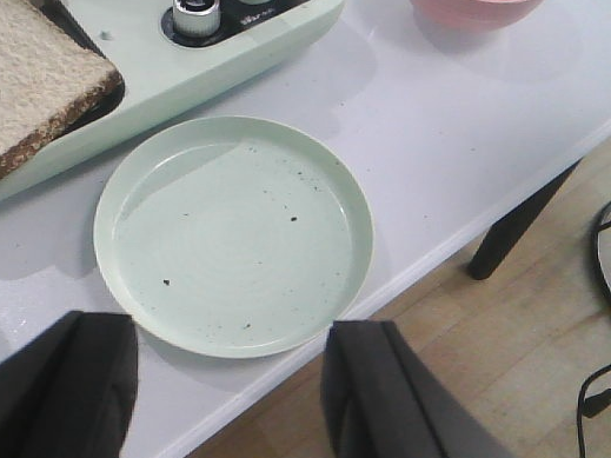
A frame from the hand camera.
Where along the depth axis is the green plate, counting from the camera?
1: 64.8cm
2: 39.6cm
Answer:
2
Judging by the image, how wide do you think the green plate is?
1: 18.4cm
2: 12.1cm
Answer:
1
